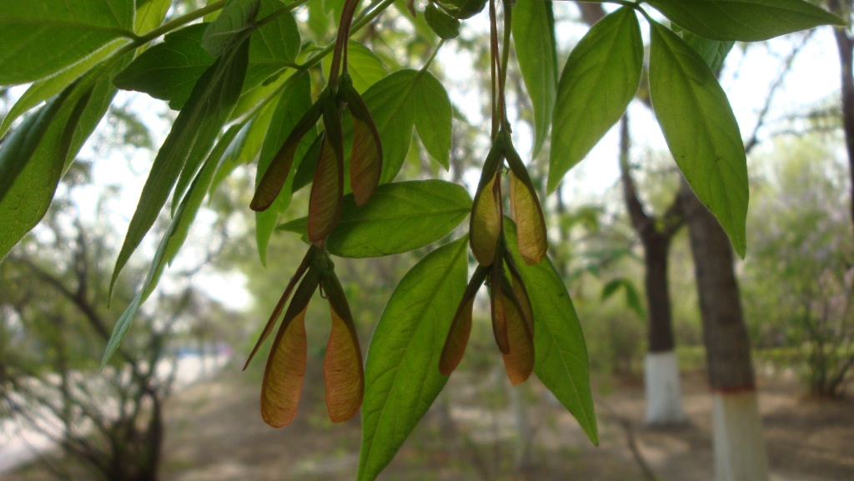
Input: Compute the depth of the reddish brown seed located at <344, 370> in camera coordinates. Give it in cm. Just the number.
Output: 19.6
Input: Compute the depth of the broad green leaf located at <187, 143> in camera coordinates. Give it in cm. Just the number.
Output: 18.7
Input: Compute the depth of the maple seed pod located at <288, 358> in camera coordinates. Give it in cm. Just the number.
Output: 19.3
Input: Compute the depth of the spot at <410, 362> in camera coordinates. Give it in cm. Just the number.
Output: 21.9
